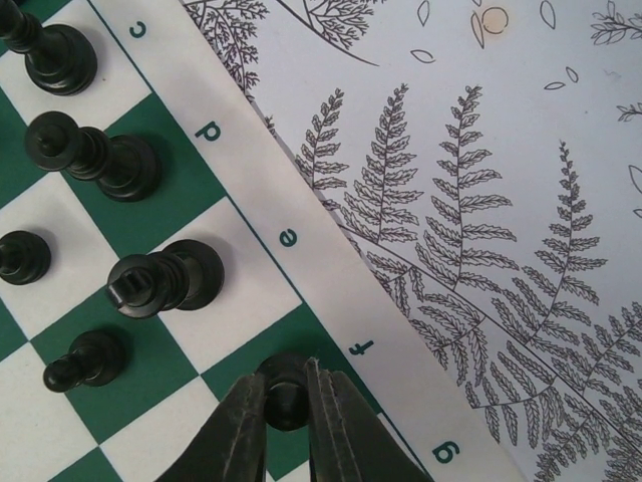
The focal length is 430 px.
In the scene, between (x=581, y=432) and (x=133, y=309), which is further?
(x=581, y=432)

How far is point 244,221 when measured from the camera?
12.1cm

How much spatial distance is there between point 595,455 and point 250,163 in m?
0.124

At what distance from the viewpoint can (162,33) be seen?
0.121 m

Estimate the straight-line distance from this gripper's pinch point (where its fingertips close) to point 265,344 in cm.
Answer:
2.8

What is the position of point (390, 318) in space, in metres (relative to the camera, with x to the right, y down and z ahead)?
(0.019, 0.021, 0.121)

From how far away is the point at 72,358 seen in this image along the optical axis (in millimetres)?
103

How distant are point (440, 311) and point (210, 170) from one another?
0.076 m

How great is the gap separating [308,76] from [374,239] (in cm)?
5.0

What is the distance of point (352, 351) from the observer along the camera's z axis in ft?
0.396

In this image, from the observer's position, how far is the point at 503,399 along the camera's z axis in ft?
0.401

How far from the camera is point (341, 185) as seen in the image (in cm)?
12.3

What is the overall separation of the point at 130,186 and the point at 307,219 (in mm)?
49

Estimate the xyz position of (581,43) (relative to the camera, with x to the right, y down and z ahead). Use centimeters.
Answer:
(7.1, -5.4, 12.3)

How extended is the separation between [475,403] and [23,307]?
13.3 cm

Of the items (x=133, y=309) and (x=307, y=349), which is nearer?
(x=133, y=309)

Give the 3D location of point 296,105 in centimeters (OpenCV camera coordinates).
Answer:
(-0.7, -3.8, 12.3)

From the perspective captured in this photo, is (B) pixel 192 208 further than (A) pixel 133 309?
Yes

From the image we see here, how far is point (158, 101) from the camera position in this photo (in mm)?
121

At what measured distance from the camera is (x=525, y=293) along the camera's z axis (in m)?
0.123

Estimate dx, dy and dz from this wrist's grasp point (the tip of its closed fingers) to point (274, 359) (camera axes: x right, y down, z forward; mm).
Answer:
(-7, -3, 20)

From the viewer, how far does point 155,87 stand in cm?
12.1

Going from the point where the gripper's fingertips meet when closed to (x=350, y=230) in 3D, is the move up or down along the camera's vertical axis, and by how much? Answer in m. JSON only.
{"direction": "up", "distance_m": 0.038}

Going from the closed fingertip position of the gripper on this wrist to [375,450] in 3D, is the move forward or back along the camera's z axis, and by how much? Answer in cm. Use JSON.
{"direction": "back", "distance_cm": 3.4}

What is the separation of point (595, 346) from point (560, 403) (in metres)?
0.018
